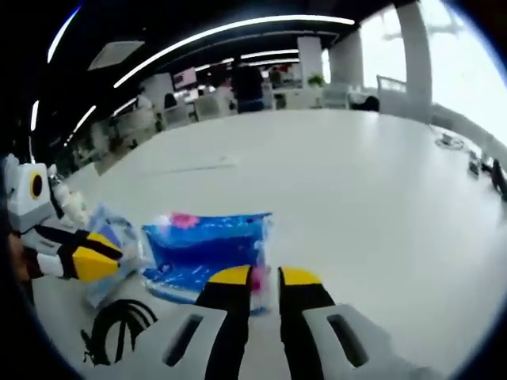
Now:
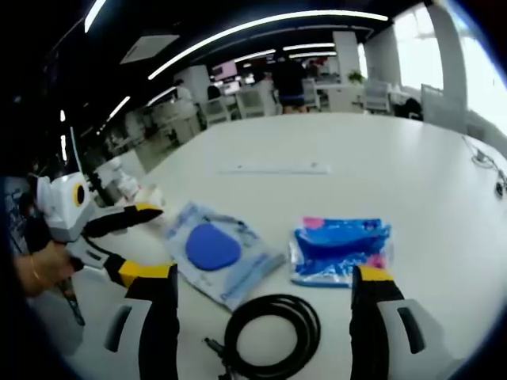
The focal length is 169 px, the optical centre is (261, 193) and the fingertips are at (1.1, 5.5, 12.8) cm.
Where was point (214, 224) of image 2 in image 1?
[111, 226]
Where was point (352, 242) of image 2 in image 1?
[206, 243]
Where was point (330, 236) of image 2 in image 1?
[189, 237]
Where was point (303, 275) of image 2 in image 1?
[155, 281]
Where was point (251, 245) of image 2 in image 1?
[126, 246]
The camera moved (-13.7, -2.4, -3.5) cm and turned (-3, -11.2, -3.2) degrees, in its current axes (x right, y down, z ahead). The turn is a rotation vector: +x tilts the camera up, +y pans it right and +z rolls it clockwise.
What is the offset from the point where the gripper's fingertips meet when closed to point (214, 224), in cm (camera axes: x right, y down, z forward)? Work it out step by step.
Match in image 1: (111, 226)
Lens distortion: too large to triangulate
Depth ≈ 28.9 cm
Right of the camera ≈ -8.4 cm
Down from the camera ≈ 5.5 cm
From the fingertips = (right, down, depth) - fingertips = (-8.4, 5.5, 28.9) - (1.1, 5.5, 12.8) = (-9.5, 0.0, 16.1) cm
Between the fingers? no
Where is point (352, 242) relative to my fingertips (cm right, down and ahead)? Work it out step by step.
Match in image 1: (206, 243)
Lens distortion: too large to triangulate
Depth ≈ 18.0 cm
Right of the camera ≈ 11.1 cm
Down from the camera ≈ 6.0 cm
From the fingertips = (right, down, depth) - fingertips = (11.1, 6.0, 18.0) - (1.1, 5.5, 12.8) = (10.0, 0.5, 5.2) cm
Between the fingers? no
